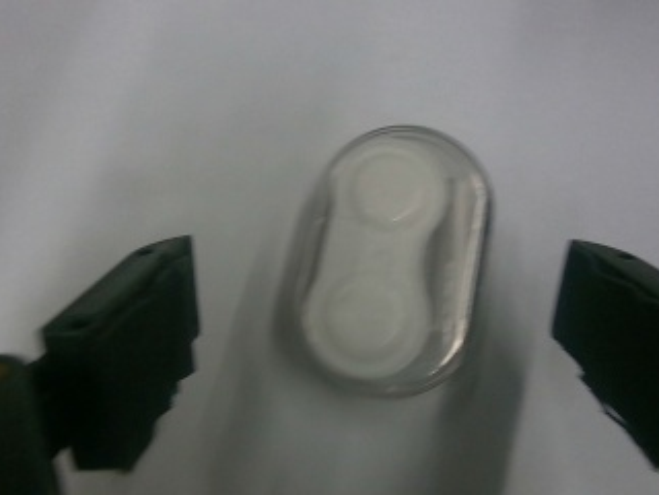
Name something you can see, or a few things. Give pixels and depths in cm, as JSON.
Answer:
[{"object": "case", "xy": [392, 258], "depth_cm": 9.9}]

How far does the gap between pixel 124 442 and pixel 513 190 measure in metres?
0.108

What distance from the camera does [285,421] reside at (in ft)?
0.353

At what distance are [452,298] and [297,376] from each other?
0.042m

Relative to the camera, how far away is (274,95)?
12.8 centimetres

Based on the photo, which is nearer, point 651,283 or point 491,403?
point 651,283

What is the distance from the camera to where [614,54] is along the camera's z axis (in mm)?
132

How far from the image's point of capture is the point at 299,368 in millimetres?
110

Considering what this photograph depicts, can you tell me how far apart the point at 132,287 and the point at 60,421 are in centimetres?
2.2

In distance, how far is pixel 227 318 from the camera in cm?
11.3

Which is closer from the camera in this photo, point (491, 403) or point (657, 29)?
point (491, 403)

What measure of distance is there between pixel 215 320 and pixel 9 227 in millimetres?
61

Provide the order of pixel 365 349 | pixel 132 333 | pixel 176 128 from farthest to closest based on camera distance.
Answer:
pixel 176 128 → pixel 365 349 → pixel 132 333

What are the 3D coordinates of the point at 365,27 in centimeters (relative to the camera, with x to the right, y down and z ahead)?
(1.1, -6.6, 13.4)

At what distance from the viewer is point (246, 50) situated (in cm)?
13.2

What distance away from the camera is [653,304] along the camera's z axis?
0.067 m

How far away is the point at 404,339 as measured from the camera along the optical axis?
0.095 m

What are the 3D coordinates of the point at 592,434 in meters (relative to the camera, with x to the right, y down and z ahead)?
(0.064, 0.045, 0.107)
